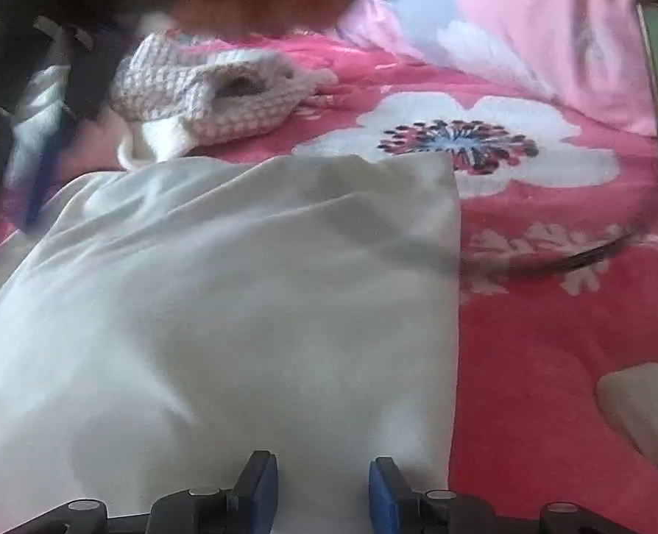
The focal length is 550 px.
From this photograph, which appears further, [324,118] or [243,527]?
[324,118]

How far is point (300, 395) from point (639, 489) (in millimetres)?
127

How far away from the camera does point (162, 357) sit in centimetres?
17.1

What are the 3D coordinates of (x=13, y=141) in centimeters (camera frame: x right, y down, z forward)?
(-12.6, -5.5, 19.1)

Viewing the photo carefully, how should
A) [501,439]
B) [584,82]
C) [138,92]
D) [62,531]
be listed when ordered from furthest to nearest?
[138,92]
[584,82]
[501,439]
[62,531]

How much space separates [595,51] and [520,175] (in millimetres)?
164

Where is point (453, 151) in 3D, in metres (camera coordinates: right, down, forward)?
(0.100, -0.095, 0.428)

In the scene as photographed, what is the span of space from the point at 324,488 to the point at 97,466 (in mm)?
68

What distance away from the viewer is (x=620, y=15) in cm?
39.7

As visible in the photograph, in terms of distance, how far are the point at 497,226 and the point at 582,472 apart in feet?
0.59

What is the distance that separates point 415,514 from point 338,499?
0.144 feet

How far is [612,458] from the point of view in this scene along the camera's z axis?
174 millimetres

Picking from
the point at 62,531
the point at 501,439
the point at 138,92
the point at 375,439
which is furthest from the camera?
the point at 138,92

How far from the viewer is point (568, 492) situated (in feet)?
0.54

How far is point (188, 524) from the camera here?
86 millimetres

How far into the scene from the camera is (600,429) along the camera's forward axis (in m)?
0.19

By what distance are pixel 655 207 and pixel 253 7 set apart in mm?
291

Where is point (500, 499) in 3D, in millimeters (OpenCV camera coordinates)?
(59, 77, 167)

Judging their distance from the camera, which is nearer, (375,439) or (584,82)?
(375,439)

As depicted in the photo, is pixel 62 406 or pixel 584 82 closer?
pixel 62 406

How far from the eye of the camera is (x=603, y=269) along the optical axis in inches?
10.87

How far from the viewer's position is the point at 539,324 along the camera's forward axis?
0.799 feet

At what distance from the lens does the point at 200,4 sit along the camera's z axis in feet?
0.66
